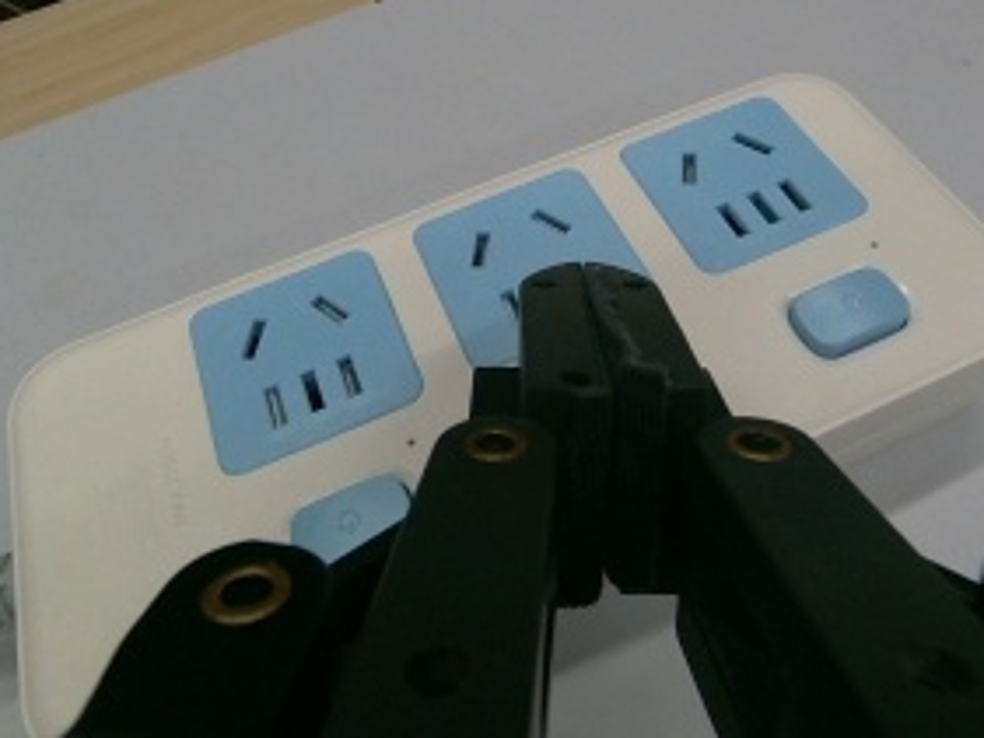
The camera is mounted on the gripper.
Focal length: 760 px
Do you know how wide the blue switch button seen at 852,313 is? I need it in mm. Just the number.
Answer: 12
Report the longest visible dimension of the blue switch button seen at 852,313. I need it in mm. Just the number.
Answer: 18
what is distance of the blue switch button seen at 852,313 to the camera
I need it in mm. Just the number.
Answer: 120
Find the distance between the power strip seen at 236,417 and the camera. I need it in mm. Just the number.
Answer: 122
